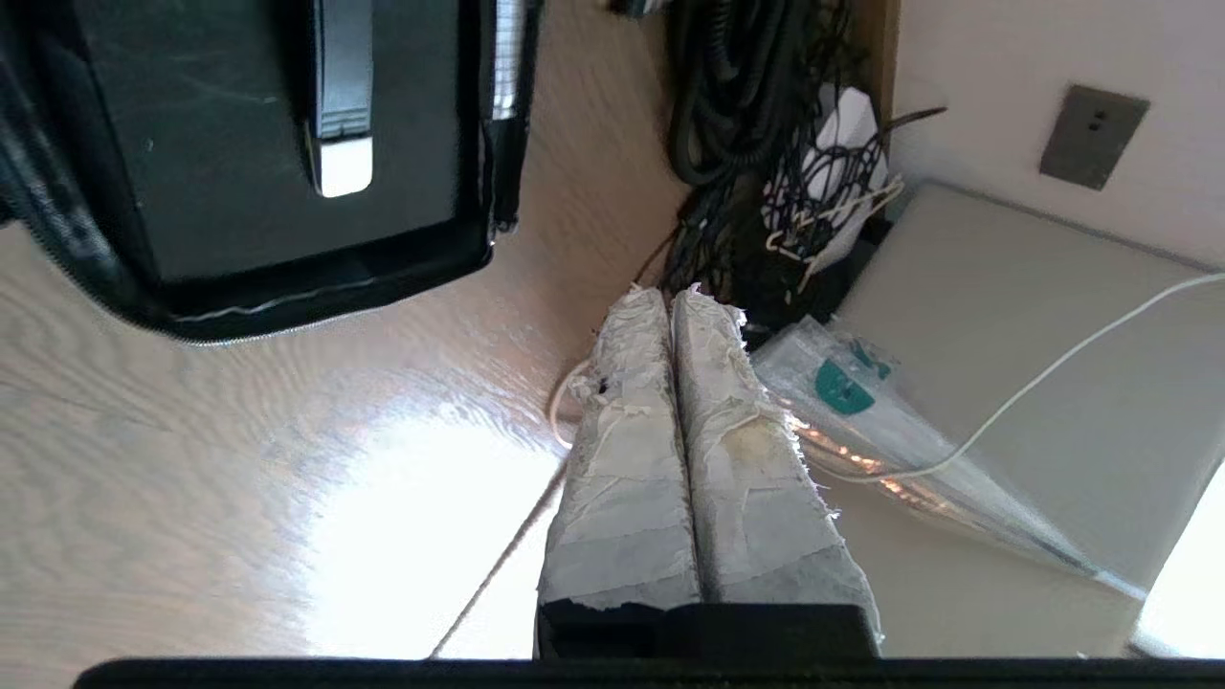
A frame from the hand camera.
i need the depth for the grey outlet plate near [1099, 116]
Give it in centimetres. 81.5
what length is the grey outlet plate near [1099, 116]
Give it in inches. 5.5
